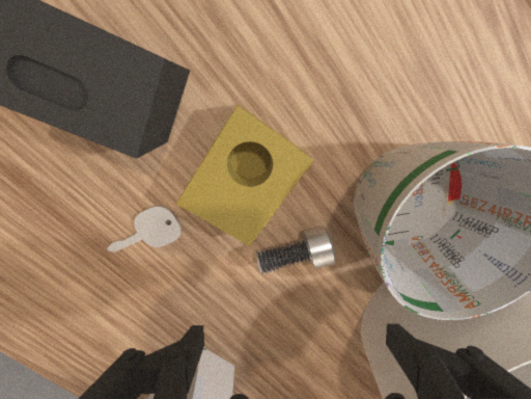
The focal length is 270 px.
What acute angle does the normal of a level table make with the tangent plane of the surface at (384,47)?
~90 deg

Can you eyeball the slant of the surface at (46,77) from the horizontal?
~0 deg

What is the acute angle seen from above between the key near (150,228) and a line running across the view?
~25 deg

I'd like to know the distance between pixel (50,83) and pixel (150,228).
~93 millimeters

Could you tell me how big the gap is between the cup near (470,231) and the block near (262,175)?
~33 millimeters

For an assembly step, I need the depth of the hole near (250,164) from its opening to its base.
~18 millimeters

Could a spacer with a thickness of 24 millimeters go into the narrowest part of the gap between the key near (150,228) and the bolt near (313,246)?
Yep

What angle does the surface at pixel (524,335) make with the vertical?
~1 deg

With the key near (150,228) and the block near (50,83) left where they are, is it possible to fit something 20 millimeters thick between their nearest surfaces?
Yep

